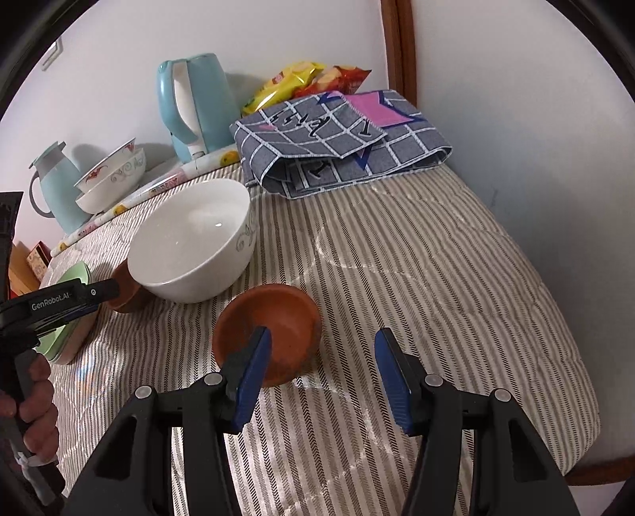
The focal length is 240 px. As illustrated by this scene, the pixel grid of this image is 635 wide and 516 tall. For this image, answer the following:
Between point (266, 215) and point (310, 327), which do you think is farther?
point (266, 215)

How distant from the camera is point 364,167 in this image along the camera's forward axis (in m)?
0.278

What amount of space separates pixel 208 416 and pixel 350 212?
0.728 feet

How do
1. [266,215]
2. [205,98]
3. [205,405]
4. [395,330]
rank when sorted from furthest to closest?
[205,98] > [266,215] > [395,330] > [205,405]

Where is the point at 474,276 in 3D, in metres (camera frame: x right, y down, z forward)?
(0.130, 0.005, 0.181)

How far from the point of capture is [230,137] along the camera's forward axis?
0.365 meters

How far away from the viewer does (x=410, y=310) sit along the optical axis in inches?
6.80

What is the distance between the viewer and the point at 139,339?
18.0 centimetres

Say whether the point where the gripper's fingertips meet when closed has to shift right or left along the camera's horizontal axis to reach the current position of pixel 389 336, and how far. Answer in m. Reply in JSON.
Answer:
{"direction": "right", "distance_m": 0.028}

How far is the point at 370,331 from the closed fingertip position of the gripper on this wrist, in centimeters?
5.0

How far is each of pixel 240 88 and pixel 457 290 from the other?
1.825 feet

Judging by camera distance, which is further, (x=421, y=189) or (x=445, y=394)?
(x=421, y=189)

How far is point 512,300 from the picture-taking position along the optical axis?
0.161 meters

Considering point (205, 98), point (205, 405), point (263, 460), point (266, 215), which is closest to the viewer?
point (205, 405)

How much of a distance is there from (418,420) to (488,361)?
11.9cm

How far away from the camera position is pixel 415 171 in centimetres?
27.8

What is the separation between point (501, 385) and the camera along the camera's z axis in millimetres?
124

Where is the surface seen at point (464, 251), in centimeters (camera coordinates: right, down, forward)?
(13.1, -1.8, 19.8)

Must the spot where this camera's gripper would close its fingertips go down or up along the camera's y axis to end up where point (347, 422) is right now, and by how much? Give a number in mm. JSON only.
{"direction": "down", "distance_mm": 58}

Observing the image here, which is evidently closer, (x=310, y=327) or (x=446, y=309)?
(x=310, y=327)

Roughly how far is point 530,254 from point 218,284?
0.418 meters

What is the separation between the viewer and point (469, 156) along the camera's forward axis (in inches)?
14.23

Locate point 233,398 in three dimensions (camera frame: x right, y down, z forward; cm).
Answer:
(-2.9, 4.2, 6.8)

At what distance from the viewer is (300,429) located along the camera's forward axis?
0.429 ft

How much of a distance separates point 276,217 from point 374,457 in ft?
0.766

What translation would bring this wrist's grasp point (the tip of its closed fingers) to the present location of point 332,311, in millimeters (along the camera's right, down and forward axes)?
(6, -6, 52)

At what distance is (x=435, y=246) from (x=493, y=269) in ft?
0.198
